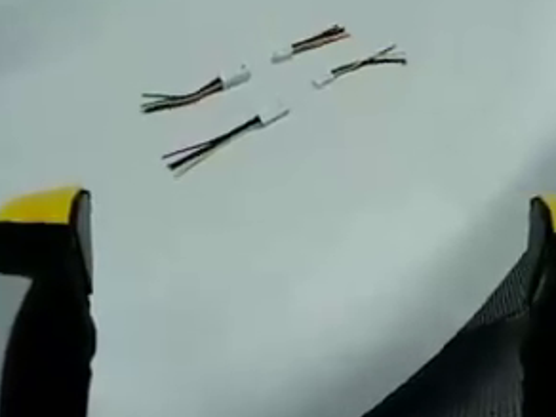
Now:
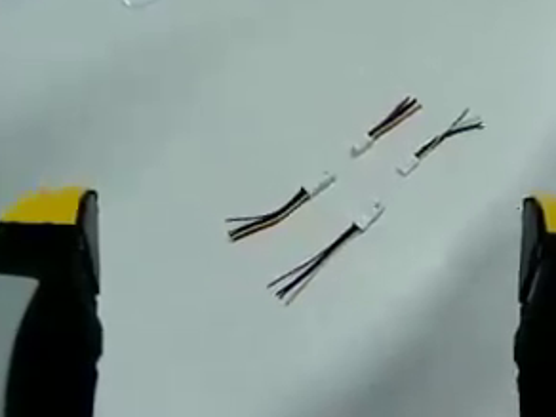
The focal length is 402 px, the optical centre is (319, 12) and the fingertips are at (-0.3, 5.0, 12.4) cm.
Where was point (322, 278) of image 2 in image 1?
[216, 158]
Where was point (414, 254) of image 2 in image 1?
[311, 154]
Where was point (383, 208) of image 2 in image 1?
[289, 110]
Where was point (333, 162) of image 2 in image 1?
[252, 62]
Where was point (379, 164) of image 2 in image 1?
[296, 73]
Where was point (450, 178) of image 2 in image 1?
[362, 98]
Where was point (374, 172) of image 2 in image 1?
[289, 78]
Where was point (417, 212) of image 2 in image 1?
[323, 119]
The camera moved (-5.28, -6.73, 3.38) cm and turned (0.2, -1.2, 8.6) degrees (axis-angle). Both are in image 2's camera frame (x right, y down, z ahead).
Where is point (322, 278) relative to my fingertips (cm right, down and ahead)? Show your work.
In image 1: (216, 158)
Lens distortion: too large to triangulate
Depth by eye ≈ 22.8 cm
Right of the camera ≈ 0.2 cm
Down from the camera ≈ 18.0 cm
Offset = (right, down, depth) - fingertips = (0.2, 18.0, 22.8) - (-0.3, 5.0, 12.4) = (0.5, 13.0, 10.4) cm
Between the fingers? no
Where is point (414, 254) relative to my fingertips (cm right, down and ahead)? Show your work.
In image 1: (311, 154)
Lens distortion: too large to triangulate
Depth by eye ≈ 24.0 cm
Right of the camera ≈ 6.6 cm
Down from the camera ≈ 17.0 cm
Offset = (right, down, depth) - fingertips = (6.6, 17.0, 24.0) - (-0.3, 5.0, 12.4) = (6.9, 12.0, 11.6) cm
Between the fingers? no
